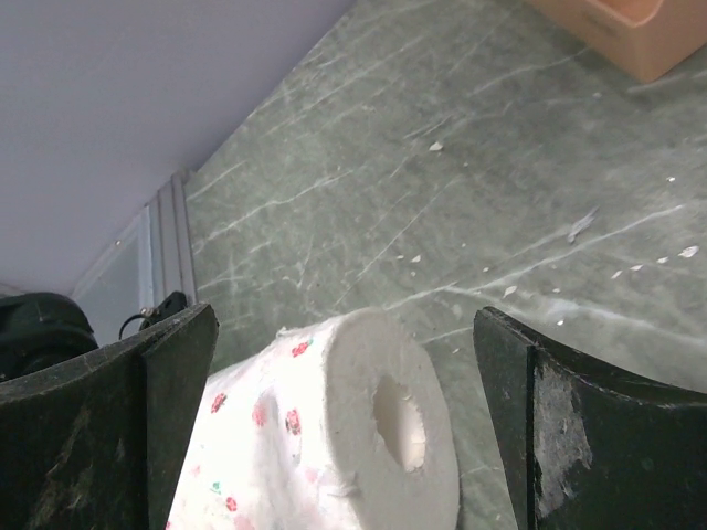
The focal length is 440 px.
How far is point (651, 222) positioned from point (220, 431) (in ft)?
0.729

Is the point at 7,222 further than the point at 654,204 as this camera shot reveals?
Yes

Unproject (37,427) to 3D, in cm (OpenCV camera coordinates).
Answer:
(-4.9, 2.5, 6.4)

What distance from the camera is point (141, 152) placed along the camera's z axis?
1.723ft

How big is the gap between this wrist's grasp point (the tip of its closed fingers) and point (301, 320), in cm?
18.7

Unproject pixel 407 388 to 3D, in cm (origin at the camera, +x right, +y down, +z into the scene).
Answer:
(2.2, 6.1, 21.1)

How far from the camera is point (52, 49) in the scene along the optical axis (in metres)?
0.420

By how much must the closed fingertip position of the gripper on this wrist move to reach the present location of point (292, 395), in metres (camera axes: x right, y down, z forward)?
(-0.024, 0.034, 0.017)

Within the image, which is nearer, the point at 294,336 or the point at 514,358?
the point at 514,358

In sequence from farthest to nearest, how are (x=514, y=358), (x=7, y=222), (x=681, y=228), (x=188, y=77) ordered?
(x=7, y=222) > (x=188, y=77) > (x=681, y=228) > (x=514, y=358)

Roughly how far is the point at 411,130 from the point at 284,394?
23.3cm

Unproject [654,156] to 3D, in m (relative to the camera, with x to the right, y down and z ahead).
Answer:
(0.149, -0.054, 0.219)

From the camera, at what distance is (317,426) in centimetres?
15.5

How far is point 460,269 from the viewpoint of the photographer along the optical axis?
26.2 cm

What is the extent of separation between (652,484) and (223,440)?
160 millimetres

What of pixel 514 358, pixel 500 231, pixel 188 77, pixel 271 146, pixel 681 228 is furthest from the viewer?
pixel 188 77

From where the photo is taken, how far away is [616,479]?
0.235ft

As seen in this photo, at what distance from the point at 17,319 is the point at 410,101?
32.4 cm

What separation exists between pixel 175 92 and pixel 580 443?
20.73 inches

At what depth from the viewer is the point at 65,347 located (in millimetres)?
287

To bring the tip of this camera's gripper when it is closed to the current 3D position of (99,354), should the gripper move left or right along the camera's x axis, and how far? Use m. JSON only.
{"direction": "left", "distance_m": 0.054}

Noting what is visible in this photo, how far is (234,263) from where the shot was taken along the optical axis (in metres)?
0.411

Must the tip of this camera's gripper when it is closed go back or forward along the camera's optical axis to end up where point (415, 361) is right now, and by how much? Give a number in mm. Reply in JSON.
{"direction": "forward", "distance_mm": 80}

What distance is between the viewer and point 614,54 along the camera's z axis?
241mm

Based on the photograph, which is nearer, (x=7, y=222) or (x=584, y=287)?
(x=584, y=287)

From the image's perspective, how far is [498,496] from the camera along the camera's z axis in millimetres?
205

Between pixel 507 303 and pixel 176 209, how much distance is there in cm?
42.9
